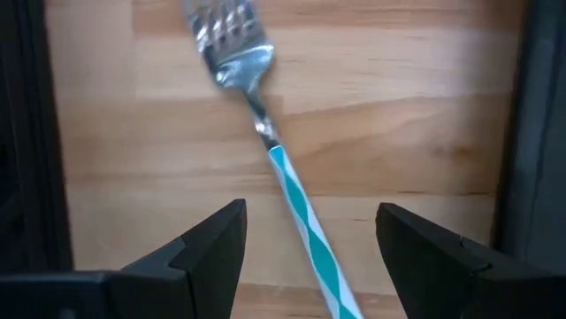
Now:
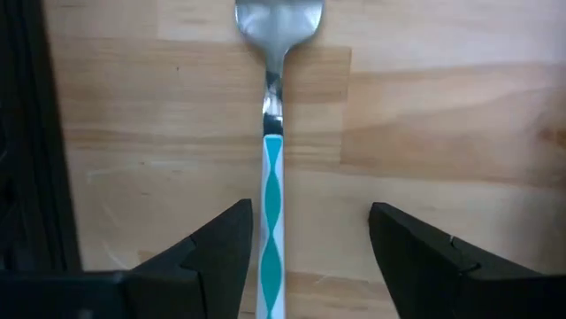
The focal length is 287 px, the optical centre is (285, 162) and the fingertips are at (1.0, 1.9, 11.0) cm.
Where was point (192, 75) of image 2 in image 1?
[172, 123]
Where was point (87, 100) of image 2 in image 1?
[85, 149]
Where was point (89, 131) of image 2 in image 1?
[88, 173]
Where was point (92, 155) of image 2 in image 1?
[89, 194]
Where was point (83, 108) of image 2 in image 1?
[83, 154]
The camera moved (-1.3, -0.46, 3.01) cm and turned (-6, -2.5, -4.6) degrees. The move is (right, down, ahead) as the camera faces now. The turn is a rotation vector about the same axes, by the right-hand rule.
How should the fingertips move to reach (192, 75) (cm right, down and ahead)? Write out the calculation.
Same point in image 1: (172, 123)
Lens distortion: small
Without the rotation = (172, 123) rotated by (6, 2.5, 4.6) degrees = (189, 84)
Shift in y = 84 - 75 = 9 px, too small to triangulate
Depth ≈ 9.2 cm
Right of the camera = (x - centre x) · depth / focal length = (192 - 285) · 9.2 / 287 = -3.0 cm
Down from the camera = (y - centre y) · depth / focal length = (75 - 162) · 9.2 / 287 = -2.8 cm
Offset = (right, down, depth) - fingertips = (-3.0, -2.8, 9.2) - (1.0, 1.9, 11.0) = (-4.0, -4.7, -1.8) cm
Would closing now pinch that exact spot? no
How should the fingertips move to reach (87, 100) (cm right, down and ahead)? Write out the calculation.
Same point in image 1: (85, 149)
Lens distortion: small
Without the rotation = (85, 149) rotated by (6, 2.5, 4.6) degrees = (103, 104)
Shift in x = 103 - 87 = 16 px
Pixels from centre = 103 - 285 = -182 px
Depth = (focal length · move right - pixels from centre · move ahead) / shift = (287 · (-1.3) - (-182) · 3.01) / 16 = (-373.1 - (-547.82)) / 16 = 174.72 / 16 = 10.9 cm
Right of the camera = (x - centre x) · depth / focal length = (87 - 285) · 10.9 / 287 = -7.5 cm
Down from the camera = (y - centre y) · depth / focal length = (100 - 162) · 10.9 / 287 = -2.4 cm
Offset = (right, down, depth) - fingertips = (-7.5, -2.4, 10.9) - (1.0, 1.9, 11.0) = (-8.5, -4.3, -0.1) cm
Would closing now pinch that exact spot? no
